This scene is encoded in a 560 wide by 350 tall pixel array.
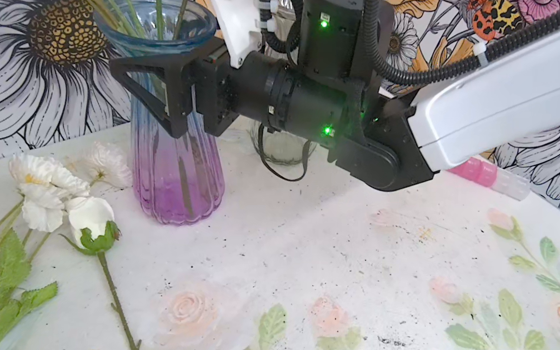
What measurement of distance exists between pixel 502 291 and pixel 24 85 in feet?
2.19

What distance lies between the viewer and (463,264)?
18.57 inches

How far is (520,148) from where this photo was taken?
67.4cm

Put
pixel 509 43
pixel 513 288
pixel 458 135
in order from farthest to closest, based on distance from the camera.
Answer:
1. pixel 513 288
2. pixel 458 135
3. pixel 509 43

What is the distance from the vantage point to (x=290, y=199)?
0.54 metres

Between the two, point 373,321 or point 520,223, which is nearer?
point 373,321

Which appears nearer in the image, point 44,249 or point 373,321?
point 373,321

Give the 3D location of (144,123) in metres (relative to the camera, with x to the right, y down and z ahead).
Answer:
(-0.132, -0.045, 0.418)

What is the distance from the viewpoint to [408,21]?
0.80 metres

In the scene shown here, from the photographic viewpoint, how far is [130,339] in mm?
377

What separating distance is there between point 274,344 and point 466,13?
652 mm

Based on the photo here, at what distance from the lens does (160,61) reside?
0.34 m

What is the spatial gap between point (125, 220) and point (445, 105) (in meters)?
0.40

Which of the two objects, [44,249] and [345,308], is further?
[44,249]

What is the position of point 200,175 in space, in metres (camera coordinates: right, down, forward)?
(-0.089, 0.004, 0.466)

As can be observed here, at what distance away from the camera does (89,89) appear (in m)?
0.60

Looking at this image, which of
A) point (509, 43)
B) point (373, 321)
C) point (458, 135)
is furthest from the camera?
point (373, 321)

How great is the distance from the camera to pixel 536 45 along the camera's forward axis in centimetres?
22.4

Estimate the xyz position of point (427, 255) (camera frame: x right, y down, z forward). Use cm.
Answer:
(20.3, 10.4, 47.9)

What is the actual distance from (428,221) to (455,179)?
12.7cm

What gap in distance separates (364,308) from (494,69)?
0.28m

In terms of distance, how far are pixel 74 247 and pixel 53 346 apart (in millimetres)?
102

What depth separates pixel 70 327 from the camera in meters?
0.39
